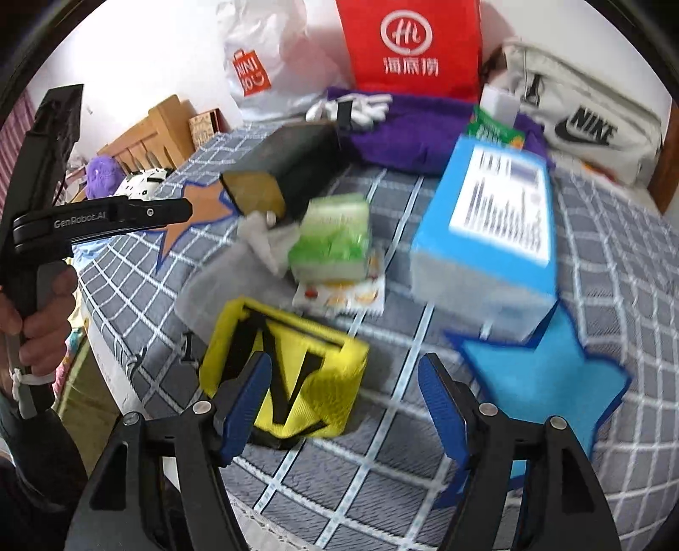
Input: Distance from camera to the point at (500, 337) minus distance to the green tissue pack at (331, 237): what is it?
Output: Depth difference is -0.032 m.
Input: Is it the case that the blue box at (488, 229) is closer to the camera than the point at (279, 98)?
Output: yes
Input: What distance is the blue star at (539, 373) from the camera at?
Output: 0.128 m from the camera.
